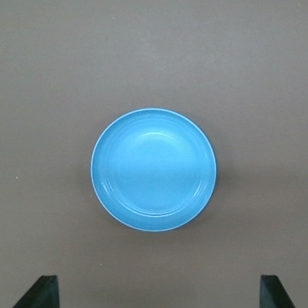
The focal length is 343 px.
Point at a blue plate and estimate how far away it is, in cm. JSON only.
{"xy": [154, 170], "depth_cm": 55.9}
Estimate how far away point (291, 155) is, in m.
0.560
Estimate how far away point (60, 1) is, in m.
0.528
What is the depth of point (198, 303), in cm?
59.8
